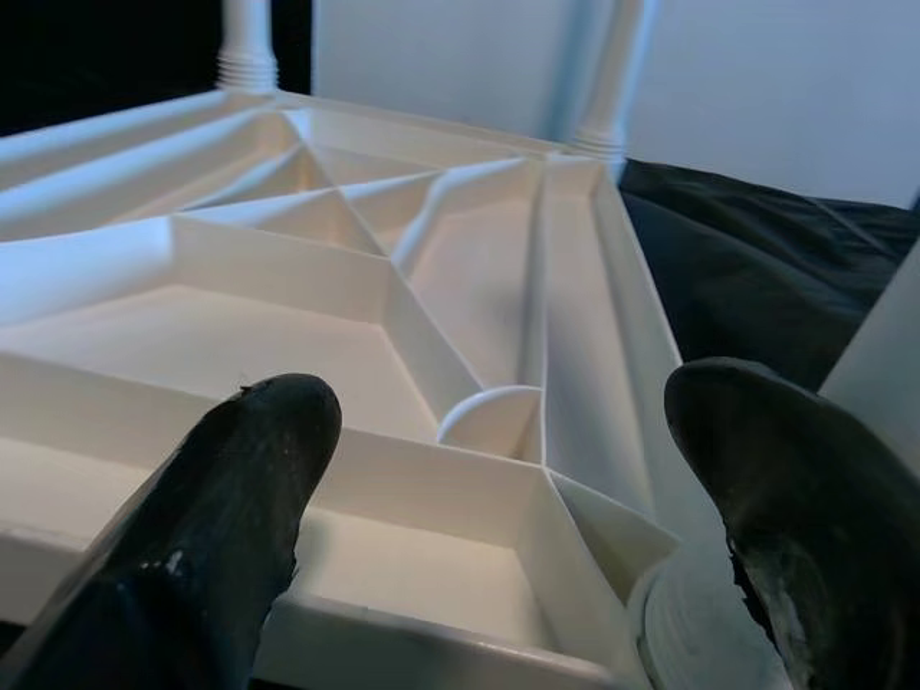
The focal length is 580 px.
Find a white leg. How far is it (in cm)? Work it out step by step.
Location: (247, 65)
Edges: (222, 47), (270, 47)
Span in the image = 270 − 222 = 48 px
Real span ≈ 3.9 cm
Depth = focal length × real span ÷ span in the image = 580 × 3.9 ÷ 48 = 47.1 cm
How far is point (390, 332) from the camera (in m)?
0.210
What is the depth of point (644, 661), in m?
0.100
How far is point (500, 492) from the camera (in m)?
0.136
